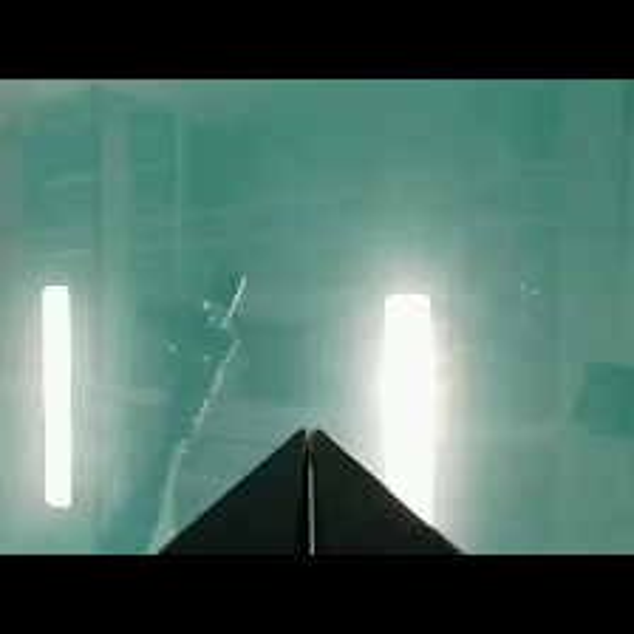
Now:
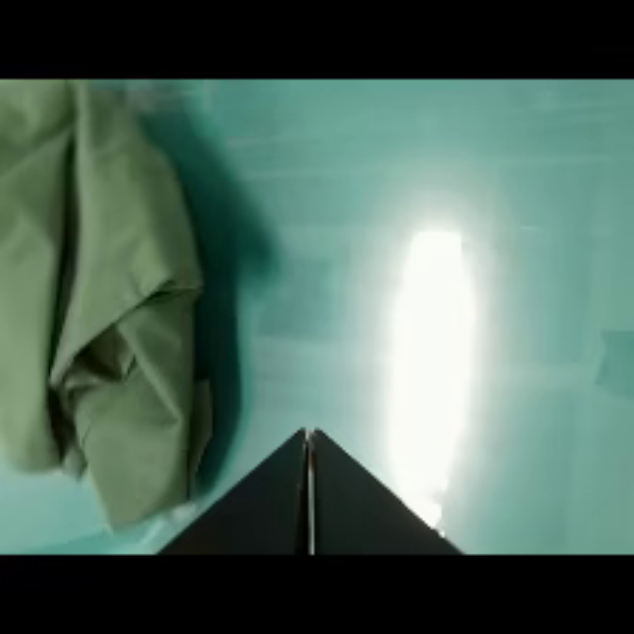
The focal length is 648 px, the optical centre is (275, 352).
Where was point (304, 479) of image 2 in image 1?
on the gripper
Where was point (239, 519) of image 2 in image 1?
on the gripper
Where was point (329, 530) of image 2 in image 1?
on the gripper
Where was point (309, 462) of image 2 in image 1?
on the gripper
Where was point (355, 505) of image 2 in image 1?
on the gripper
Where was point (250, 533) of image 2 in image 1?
on the gripper
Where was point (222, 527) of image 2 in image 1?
on the gripper
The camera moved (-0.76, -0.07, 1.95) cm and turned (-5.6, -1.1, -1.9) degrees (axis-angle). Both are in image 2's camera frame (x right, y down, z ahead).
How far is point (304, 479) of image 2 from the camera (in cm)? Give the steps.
In image 1: it moves with the camera, so can't triangulate
Depth by eye ≈ 14.0 cm
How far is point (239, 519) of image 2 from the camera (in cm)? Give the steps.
In image 1: it moves with the camera, so can't triangulate
Depth by eye ≈ 11.6 cm
